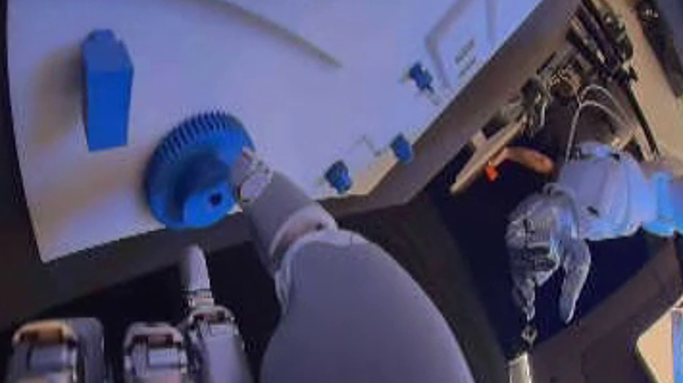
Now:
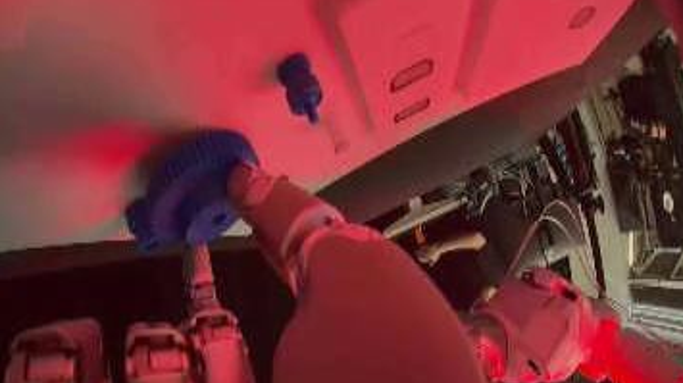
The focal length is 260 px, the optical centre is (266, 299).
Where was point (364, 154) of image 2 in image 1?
[442, 105]
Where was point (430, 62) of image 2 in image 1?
[471, 41]
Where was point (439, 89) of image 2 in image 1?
[479, 47]
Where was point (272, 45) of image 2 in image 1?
[407, 62]
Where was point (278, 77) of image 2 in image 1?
[407, 76]
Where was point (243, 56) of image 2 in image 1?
[397, 71]
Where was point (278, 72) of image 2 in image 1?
[408, 74]
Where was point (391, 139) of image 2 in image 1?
[453, 94]
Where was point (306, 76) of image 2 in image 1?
[423, 72]
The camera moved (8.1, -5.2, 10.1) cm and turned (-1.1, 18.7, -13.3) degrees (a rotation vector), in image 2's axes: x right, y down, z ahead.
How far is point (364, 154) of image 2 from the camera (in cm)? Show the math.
Match in image 1: (442, 105)
Lens distortion: too large to triangulate
Depth by eye: about 20.0 cm
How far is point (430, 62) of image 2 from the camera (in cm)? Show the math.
Match in image 1: (471, 41)
Lens distortion: too large to triangulate
Depth by eye: about 8.9 cm
